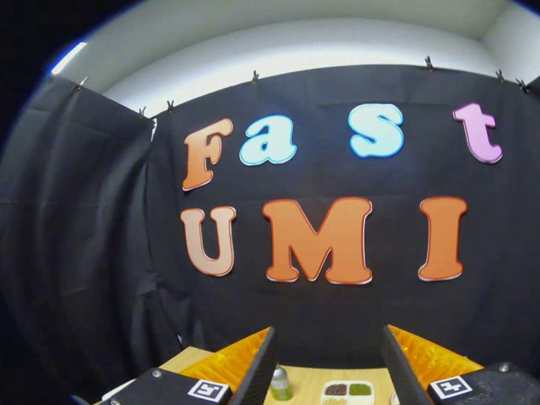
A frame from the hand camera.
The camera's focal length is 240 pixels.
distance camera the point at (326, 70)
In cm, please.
73.8

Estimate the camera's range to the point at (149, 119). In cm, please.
117.1

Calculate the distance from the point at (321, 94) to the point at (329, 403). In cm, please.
110.9

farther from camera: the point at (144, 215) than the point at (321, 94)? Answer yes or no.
Yes.

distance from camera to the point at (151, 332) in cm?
92.7

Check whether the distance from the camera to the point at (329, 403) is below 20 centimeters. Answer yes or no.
No.

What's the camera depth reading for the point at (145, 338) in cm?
87.3

